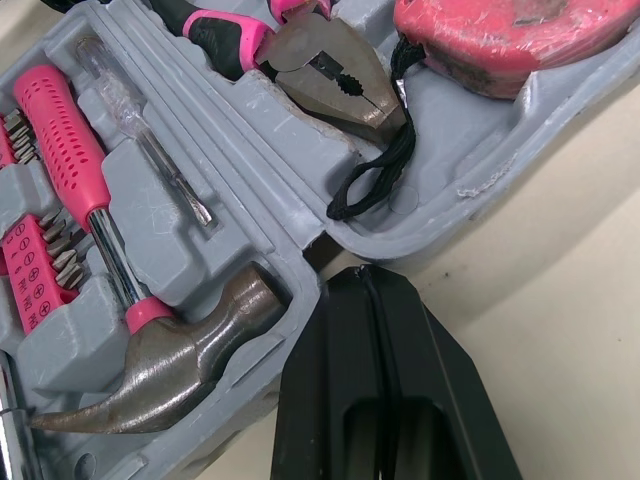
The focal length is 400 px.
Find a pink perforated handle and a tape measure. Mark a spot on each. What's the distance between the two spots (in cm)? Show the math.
Pink perforated handle: pixel (72, 152), depth: about 14.3 cm
Tape measure: pixel (487, 44), depth: about 9.0 cm
Offset in the image plane: about 12.9 cm
Depth offset = 14.3 - 9.0 = 5.3 cm
Straight-line distance = sqrt(offset in the image plane^2 + depth offset^2) = sqrt(12.9^2 + 5.3^2) = 13.9 cm
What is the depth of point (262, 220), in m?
0.10
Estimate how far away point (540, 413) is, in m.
0.08
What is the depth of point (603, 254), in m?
0.09
